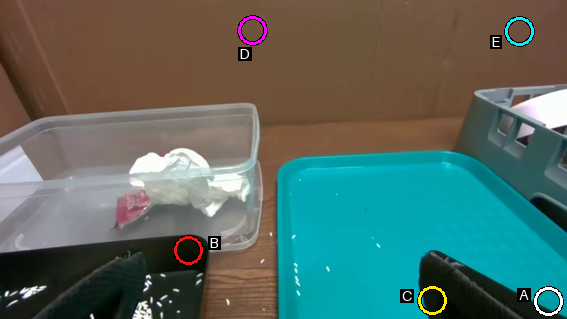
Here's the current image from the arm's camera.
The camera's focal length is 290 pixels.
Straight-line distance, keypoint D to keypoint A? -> 545 mm.
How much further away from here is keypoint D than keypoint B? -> 247 mm.
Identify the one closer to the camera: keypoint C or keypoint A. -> Keypoint C.
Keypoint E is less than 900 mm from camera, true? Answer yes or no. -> Yes.
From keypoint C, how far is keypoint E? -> 664 mm.
